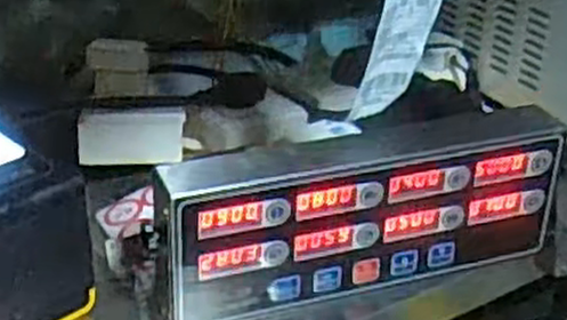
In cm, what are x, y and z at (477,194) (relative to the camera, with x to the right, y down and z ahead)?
(13.7, 2.4, 65.2)

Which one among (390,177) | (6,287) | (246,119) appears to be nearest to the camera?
(6,287)

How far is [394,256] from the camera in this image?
64.5 cm

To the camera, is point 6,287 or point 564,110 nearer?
point 6,287

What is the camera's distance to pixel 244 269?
597 mm

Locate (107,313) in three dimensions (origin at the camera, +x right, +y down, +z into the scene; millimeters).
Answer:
(-123, 108, 626)

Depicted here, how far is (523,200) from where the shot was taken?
66.8 cm

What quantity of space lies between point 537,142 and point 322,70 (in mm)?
235

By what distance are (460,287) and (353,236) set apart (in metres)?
0.112

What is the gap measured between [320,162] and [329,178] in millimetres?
13

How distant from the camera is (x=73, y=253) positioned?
22.99 inches

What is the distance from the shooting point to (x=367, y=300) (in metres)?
0.648

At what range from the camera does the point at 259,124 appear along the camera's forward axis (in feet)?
2.542

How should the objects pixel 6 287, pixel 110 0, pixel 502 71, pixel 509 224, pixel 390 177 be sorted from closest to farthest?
1. pixel 6 287
2. pixel 390 177
3. pixel 509 224
4. pixel 502 71
5. pixel 110 0

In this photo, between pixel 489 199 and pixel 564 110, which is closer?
pixel 489 199

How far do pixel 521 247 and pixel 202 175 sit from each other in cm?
25.9

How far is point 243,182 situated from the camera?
0.572 meters

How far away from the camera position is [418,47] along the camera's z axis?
582mm

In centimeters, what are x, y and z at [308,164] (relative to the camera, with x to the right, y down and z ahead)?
(1.6, 0.2, 59.3)

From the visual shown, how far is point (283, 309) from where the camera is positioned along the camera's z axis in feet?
2.038

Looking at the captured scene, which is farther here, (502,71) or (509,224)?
(502,71)

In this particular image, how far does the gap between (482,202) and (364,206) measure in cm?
9.8

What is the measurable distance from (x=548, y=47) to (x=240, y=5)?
0.307 meters
